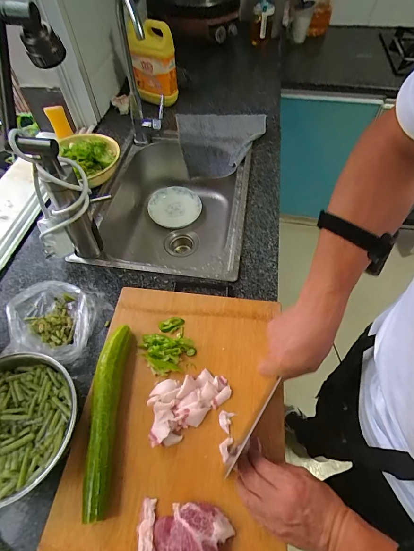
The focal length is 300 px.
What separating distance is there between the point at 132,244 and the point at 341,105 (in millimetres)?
1050

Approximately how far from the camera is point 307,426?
3.548 feet

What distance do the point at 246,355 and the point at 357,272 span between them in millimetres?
237

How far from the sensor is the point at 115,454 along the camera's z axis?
43.6 centimetres

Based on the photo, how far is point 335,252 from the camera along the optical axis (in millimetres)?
375

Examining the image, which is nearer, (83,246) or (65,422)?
(65,422)

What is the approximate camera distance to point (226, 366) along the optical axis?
510mm

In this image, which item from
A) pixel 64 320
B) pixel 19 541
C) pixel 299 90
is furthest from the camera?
pixel 299 90

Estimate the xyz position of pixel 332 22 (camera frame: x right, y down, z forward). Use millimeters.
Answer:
(592, -1196, 1402)

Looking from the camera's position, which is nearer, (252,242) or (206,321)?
(206,321)

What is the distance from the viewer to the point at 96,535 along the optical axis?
38.7cm

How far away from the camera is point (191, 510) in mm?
381

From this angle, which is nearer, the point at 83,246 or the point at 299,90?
the point at 83,246

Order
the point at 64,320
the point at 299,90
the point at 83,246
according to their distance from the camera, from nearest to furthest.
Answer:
the point at 64,320 → the point at 83,246 → the point at 299,90

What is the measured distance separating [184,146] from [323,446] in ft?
3.73

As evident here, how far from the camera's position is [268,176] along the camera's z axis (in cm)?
83.5

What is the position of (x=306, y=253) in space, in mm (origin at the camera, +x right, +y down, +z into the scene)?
(559, -123, 1662)

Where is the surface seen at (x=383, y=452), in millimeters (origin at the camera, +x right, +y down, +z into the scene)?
(215, 215, 361)

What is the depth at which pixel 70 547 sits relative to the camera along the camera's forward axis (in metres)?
0.38

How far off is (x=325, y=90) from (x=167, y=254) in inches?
36.97

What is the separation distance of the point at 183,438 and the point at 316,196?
4.987 ft

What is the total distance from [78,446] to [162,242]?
0.63 meters

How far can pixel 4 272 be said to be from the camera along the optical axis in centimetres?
66.7
